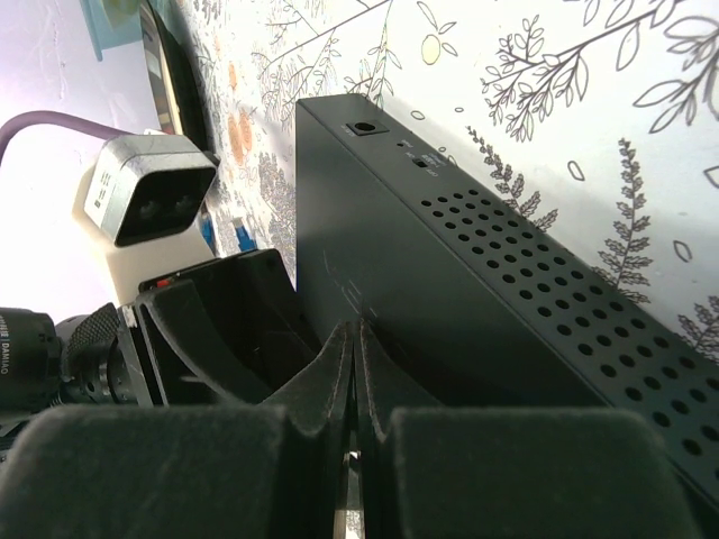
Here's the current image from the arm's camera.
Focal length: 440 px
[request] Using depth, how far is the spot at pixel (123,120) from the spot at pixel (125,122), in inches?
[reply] 0.2 inches.
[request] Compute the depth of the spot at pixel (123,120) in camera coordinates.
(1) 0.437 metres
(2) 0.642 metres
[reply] 2
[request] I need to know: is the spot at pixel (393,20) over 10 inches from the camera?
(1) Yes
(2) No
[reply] 2
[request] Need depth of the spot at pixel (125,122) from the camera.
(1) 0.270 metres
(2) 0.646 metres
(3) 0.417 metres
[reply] 2
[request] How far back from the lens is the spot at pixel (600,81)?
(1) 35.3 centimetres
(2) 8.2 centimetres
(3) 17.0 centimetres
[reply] 2
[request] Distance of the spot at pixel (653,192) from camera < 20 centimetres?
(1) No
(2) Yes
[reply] 2
